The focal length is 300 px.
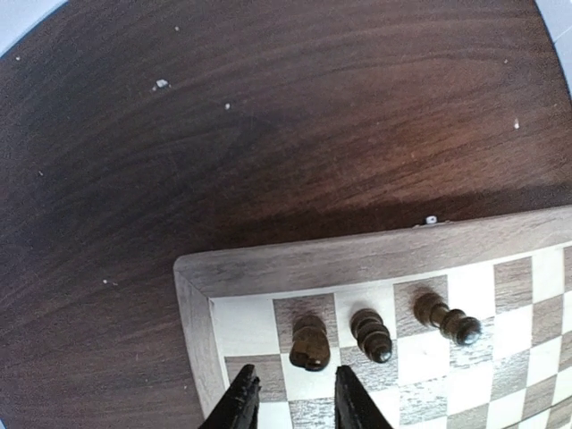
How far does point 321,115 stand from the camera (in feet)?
0.569

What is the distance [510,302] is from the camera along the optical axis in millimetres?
140

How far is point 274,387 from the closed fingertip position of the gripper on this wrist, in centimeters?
6.4

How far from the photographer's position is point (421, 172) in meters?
0.170

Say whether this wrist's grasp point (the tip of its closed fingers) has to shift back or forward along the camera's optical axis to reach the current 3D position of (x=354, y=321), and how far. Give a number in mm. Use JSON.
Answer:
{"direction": "forward", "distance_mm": 47}

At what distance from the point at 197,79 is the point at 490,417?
0.295m

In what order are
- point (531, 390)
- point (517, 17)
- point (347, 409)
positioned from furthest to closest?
1. point (517, 17)
2. point (531, 390)
3. point (347, 409)

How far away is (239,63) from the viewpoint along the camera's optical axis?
177 mm

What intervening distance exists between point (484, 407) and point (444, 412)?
0.030m

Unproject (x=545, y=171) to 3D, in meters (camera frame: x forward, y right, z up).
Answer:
(0.165, 0.183, 0.038)

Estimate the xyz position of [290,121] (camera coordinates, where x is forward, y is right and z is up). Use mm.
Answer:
(174, -2, 61)

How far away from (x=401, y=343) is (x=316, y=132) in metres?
0.128

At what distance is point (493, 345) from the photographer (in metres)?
0.140

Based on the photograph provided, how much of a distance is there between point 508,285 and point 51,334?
0.330m

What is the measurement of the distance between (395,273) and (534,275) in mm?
94

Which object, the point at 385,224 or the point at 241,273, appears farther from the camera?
the point at 385,224

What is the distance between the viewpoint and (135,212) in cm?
17.8

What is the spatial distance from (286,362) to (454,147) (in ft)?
0.533

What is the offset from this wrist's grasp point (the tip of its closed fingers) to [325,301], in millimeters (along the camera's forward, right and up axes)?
(53, 14, 14)

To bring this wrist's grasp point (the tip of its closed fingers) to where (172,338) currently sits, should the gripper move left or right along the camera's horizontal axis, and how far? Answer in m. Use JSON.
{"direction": "left", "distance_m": 0.080}

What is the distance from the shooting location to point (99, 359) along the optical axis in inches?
6.97

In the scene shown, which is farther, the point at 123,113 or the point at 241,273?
the point at 123,113

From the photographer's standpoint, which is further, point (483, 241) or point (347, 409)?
point (483, 241)

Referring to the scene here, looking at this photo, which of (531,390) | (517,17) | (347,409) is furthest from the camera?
(517,17)

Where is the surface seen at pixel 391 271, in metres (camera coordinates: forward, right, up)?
(0.145, 0.049, -0.024)

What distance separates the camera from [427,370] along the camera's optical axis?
0.142 m

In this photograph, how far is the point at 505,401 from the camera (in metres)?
0.137
